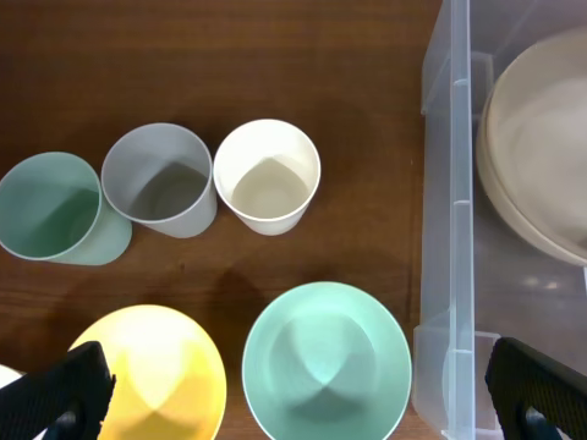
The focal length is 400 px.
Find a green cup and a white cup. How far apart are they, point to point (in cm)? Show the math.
Green cup: at (328, 353), depth: about 32.6 cm
White cup: at (268, 163), depth: about 34.7 cm
Gap across the image: about 16.8 cm
Depth gap = 34.7 - 32.6 = 2.1 cm
Distance = sqrt(gap across the image^2 + depth gap^2) = sqrt(16.8^2 + 2.1^2) = 16.9 cm
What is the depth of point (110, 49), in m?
0.412
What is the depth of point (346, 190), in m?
0.370
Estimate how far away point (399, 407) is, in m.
0.285
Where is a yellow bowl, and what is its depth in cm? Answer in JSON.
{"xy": [168, 405], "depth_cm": 31.1}
